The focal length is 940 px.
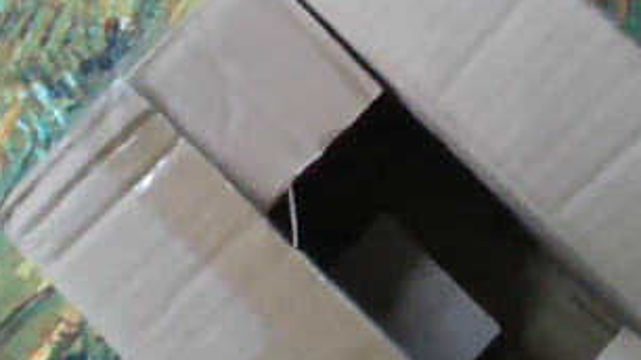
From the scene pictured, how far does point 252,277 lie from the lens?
0.25m

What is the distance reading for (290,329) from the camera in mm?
254

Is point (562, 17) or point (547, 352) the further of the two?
point (547, 352)

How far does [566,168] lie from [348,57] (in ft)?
0.22

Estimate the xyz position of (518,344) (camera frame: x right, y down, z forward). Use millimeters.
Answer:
(79, 66, 377)

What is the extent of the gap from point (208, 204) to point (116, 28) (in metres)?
0.19

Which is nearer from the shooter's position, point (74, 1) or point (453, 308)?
point (453, 308)

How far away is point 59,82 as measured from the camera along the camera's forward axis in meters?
0.42

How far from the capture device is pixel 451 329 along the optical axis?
336 mm

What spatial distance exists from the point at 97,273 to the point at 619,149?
0.14 meters

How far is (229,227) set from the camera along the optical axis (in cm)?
25.5

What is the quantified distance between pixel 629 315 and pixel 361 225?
0.14m

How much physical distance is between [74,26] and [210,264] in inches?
8.10

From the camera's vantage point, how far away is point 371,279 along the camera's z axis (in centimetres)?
34.2

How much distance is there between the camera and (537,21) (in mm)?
230

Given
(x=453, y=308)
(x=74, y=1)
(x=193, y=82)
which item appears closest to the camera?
(x=193, y=82)

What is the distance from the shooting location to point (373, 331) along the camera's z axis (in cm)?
24.9

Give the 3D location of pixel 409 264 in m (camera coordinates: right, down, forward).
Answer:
(0.032, 0.031, 0.341)

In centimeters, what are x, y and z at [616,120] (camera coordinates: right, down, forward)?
(7.3, -1.5, 22.9)

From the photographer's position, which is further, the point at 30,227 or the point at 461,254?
the point at 461,254

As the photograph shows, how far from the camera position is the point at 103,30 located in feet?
1.38

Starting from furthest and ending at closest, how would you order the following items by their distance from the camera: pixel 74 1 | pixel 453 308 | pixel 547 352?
pixel 74 1
pixel 547 352
pixel 453 308

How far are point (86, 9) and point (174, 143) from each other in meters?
0.19
